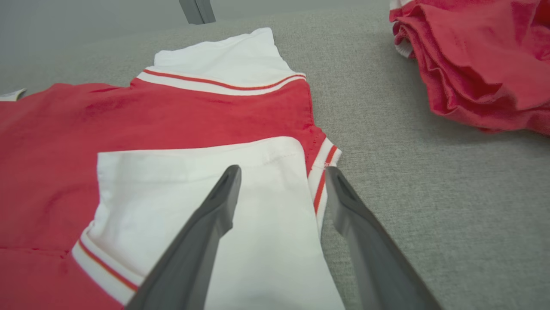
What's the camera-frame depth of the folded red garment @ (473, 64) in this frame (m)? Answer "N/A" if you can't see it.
0.126 m.

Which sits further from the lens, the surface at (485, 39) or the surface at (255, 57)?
The surface at (255, 57).

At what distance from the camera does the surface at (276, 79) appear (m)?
0.185 m.

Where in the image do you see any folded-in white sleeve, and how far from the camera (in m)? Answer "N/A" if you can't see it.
(171, 181), 0.137 m

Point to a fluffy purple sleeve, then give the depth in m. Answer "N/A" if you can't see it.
N/A

